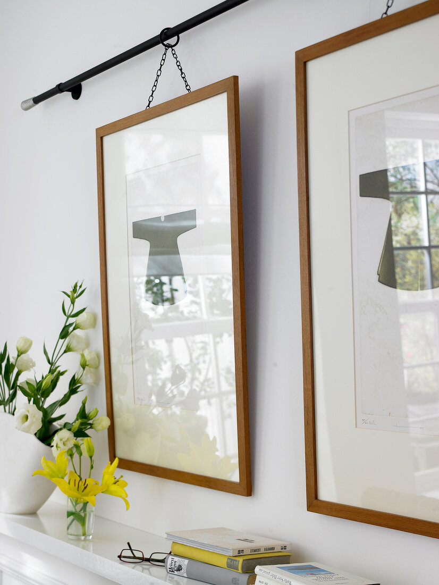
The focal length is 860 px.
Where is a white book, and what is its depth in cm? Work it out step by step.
Location: (228, 542)
Edge pixels: (166, 536), (290, 548)
Size in pixels = sqrt((290 - 166)**2 + (548 - 536)**2) = 125 px
Actual size ~ 21.7 cm
Distance from the camera = focal length * actual size / size in pixels = 860 * 21.7 / 125 = 149.3 cm
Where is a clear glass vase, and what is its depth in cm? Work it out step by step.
Location: (80, 519)
Edge pixels: (77, 499), (82, 540)
Size in pixels = sqrt((82 - 77)**2 + (540 - 499)**2) = 41 px
Actual size ~ 8.4 cm
Distance from the camera = focal length * actual size / size in pixels = 860 * 8.4 / 41 = 176.2 cm
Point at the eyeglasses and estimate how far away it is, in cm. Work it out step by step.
Location: (141, 556)
Edge pixels: (117, 554), (165, 559)
Size in pixels = sqrt((165 - 117)**2 + (559 - 554)**2) = 48 px
Actual size ~ 9.1 cm
Distance from the camera = focal length * actual size / size in pixels = 860 * 9.1 / 48 = 163.0 cm
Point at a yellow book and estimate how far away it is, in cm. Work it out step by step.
Location: (230, 561)
Edge pixels: (170, 550), (288, 562)
Size in pixels = sqrt((288 - 170)**2 + (562 - 550)**2) = 119 px
Actual size ~ 20.2 cm
Distance from the camera = focal length * actual size / size in pixels = 860 * 20.2 / 119 = 146.0 cm
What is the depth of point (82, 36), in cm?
203.1
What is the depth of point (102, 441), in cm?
193.1
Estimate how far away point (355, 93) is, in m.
1.439
